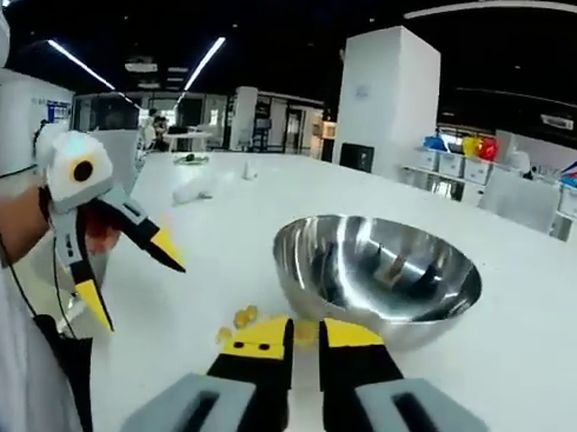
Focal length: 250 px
### Is pixel (424, 59) located more distant from the camera compared to pixel (234, 244)? (yes/no)
yes

### 10 m: is pixel (265, 91) farther than that from the camera? (yes/no)
no

### How distant is pixel (166, 201) from pixel (413, 352)? Give it in meters. Tell me briefly.
~0.59 m

### How far does the camera sit from pixel (166, 201)? Give it in meters. Tell me briefly.
Estimated at 0.57 m.

### whats closer to the camera pixel (232, 30) or pixel (413, 352)
Tell me briefly.
Looks like pixel (413, 352).

### Measure how far pixel (424, 59) and pixel (234, 244) are from each other. Give it in meters. Tell me briefly.
That's roughly 3.44 m.

### please estimate depth for pixel (150, 66)
Give it in meters. Tell me briefly.
Depth: 4.46 m.

